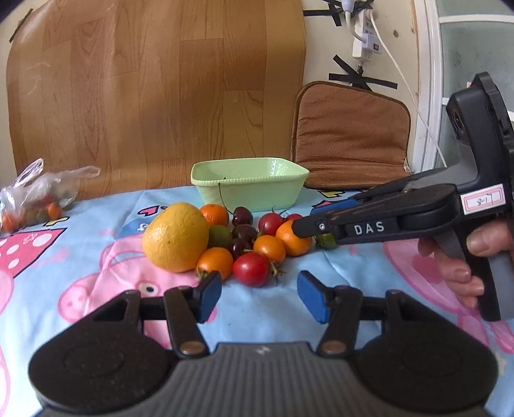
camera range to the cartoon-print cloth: 0.198 m
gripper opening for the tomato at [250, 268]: 0.031 m
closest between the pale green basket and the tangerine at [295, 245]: The tangerine
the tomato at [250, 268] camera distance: 0.193 m
